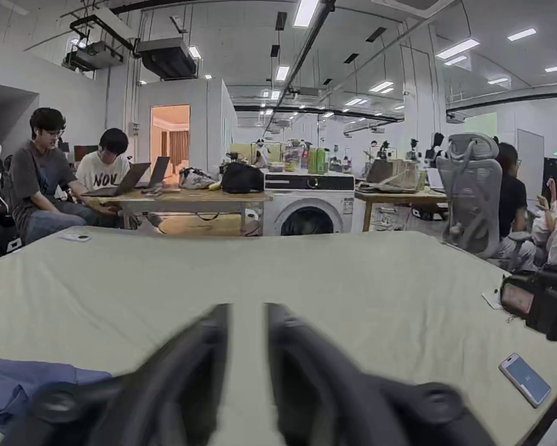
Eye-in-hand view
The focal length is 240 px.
- How far away does point column 305, row 23 sit from the point where this was shot? In centimetres, please.
- 332 cm
- If you stretched a string from point column 64, row 211 straight to point column 156, row 282, how long would it be? In centimetres, please.
- 114 cm
- camera to point column 421, row 374 distance pls
In centimetres, please.
- 36 cm
- Out of point column 156, row 282 and point column 359, row 193, which one is the farther away?
- Point column 359, row 193
- Is point column 64, row 211 more remote from the camera than point column 374, row 291? (Y/N)
- Y
- Let me check the distance from point column 62, row 224 to point column 374, row 291. In centimetres, please.
- 152 cm
